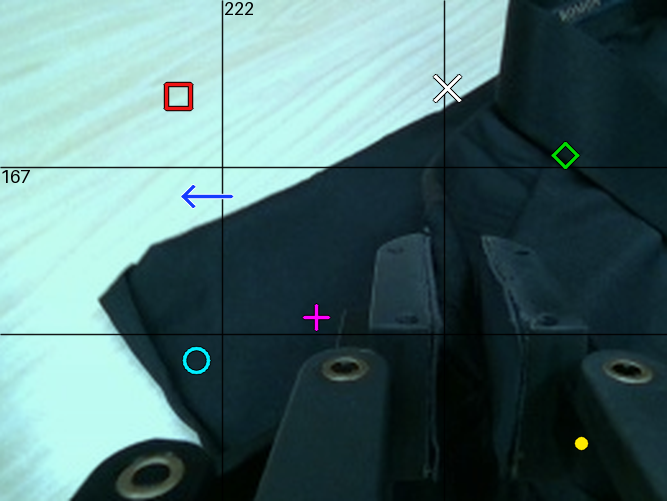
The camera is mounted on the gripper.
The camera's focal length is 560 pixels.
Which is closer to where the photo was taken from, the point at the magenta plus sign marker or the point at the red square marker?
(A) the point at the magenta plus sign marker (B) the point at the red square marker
A
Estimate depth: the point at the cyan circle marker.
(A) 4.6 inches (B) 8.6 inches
B
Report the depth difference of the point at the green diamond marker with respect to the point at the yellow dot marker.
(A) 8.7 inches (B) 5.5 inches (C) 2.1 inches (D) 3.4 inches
B
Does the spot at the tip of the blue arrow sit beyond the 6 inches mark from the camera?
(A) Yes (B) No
A
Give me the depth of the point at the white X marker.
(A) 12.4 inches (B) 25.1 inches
A
